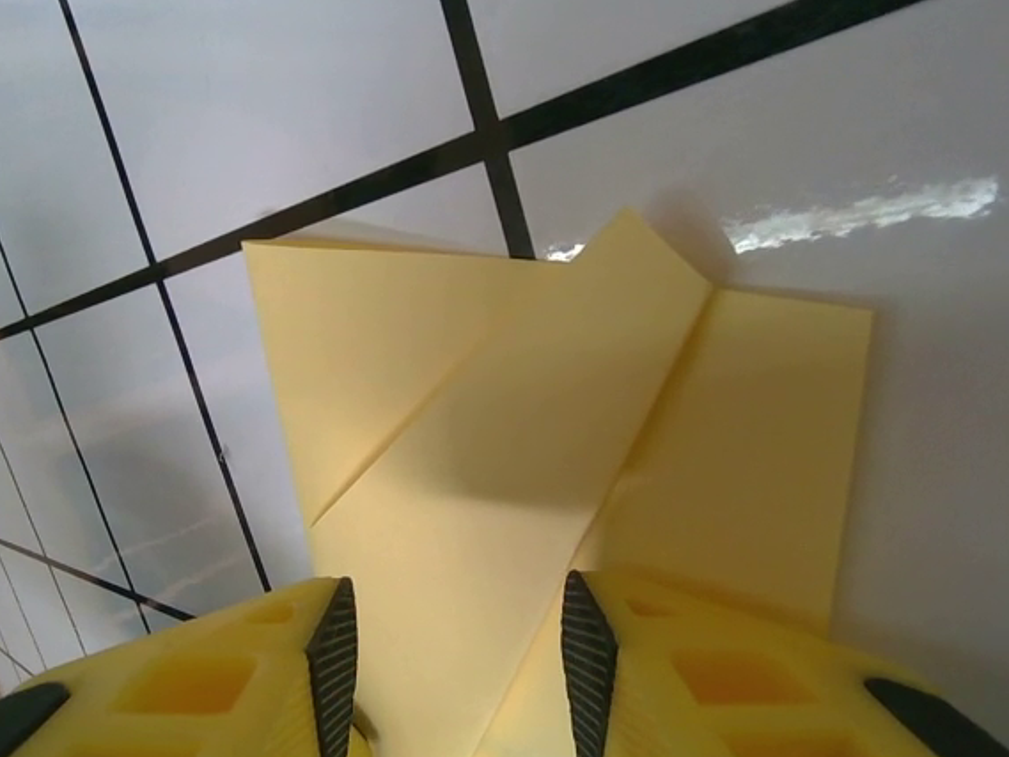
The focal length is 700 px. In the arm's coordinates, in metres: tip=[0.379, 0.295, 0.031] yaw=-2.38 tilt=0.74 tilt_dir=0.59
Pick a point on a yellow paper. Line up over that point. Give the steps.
Yellow paper: pixel (454, 534)
Spot straight below the gripper: (531, 553)
Error right in the picture ≈ -0.015 m
Error up in the picture ≈ -0.003 m
Picture right, in the arm's axes = (cos(yaw), sin(yaw)) = (cos(-2.38), sin(-2.38)) = (-0.724, -0.690)
Picture up, in the arm's axes = (-sin(yaw), cos(yaw)) = (0.690, -0.724)
Move = error right × picture right + error up × picture up = -0.015 × (-0.724, -0.690) + (-0.003) × (0.690, -0.724) = (0.009, 0.013) m
New position = tip + move = (0.379, 0.295) + (0.009, 0.013) = (0.388, 0.308) m
Length of the move = √(0.009² + 0.013²) = 0.016 m
Lined up to begin with (within 0.02 m)? 0.016 < 0.02, so yes
